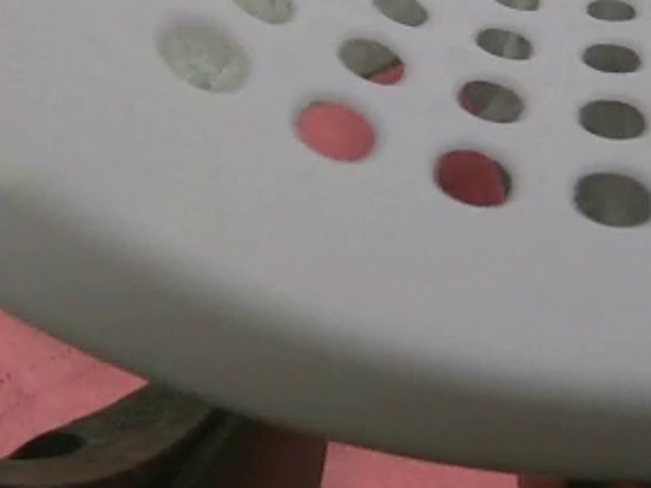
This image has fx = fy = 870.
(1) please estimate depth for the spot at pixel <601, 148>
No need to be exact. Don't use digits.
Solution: eight centimetres
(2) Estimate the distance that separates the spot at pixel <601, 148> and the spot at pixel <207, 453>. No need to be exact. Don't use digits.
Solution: four centimetres
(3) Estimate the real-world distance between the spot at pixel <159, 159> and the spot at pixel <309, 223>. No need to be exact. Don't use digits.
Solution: one centimetre
